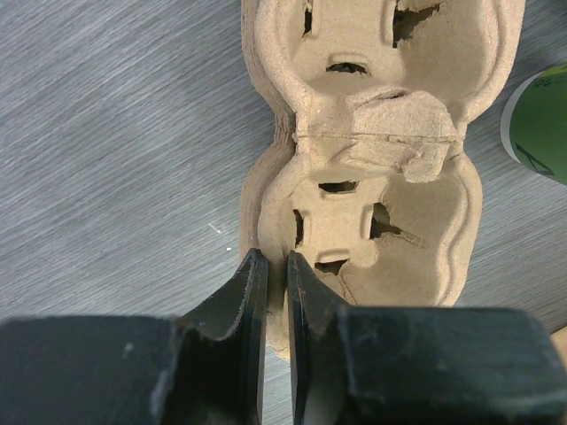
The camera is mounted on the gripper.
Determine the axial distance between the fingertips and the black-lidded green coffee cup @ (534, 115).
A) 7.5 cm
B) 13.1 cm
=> A
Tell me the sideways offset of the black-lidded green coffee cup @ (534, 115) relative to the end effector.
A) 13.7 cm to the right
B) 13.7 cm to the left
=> A
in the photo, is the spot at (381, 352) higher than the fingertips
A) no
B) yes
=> A
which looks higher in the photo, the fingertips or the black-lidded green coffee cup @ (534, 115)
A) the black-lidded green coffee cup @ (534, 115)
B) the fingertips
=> A
